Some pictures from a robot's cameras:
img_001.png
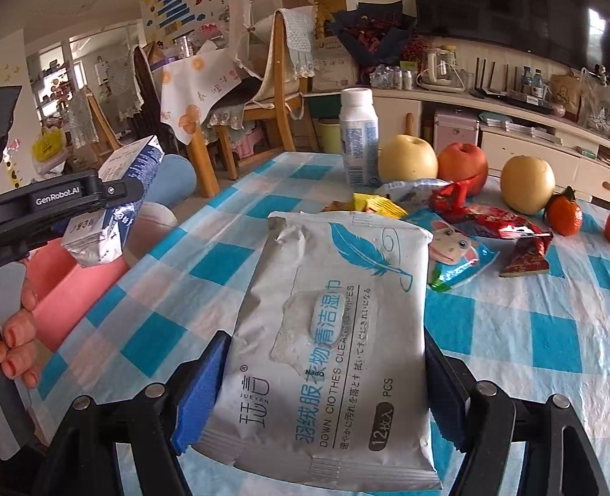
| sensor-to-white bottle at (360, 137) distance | 33.5 cm |
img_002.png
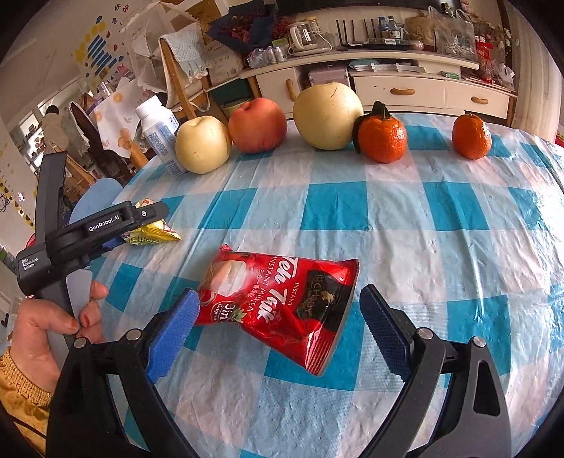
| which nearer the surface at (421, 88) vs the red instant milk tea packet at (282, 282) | The red instant milk tea packet at (282, 282) |
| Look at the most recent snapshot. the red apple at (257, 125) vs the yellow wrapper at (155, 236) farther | The red apple |
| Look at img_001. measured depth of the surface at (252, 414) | 8.7 cm |
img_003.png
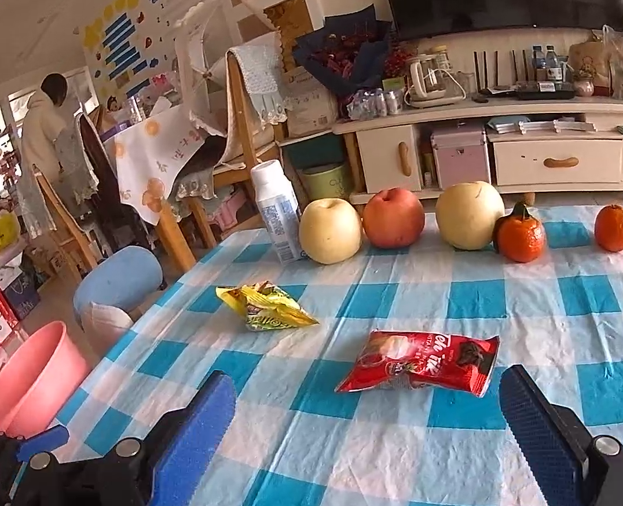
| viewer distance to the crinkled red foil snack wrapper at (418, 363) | 23.1 cm |
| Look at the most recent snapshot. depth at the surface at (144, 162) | 134.3 cm |
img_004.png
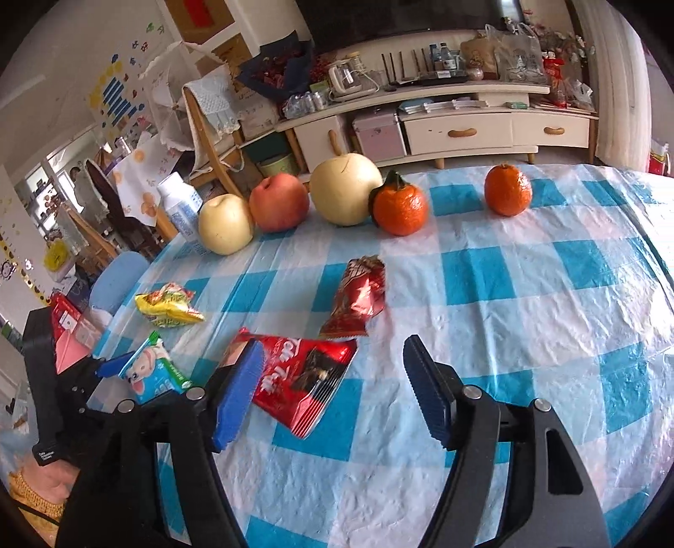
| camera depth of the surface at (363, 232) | 26.8 cm |
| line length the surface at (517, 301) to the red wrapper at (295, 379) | 16.5 cm |
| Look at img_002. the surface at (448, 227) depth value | 13.0 cm |
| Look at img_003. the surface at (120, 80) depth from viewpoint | 217.6 cm |
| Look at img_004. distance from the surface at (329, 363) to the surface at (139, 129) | 171.4 cm |
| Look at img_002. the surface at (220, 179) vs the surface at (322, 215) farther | The surface at (220, 179) |
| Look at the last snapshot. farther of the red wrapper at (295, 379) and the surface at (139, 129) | The surface at (139, 129) |
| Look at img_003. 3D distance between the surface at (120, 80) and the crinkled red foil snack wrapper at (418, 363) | 285.2 cm |
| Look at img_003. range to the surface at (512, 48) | 119.7 cm |
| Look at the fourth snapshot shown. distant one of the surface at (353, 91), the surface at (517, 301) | The surface at (353, 91) |
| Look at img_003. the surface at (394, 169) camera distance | 142.4 cm |
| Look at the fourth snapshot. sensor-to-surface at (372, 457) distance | 12.0 cm |
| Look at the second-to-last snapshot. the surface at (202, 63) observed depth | 143.5 cm |
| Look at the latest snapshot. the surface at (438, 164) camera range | 114.6 cm |
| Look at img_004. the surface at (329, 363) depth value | 16.0 cm |
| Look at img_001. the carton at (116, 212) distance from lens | 17.0 cm |
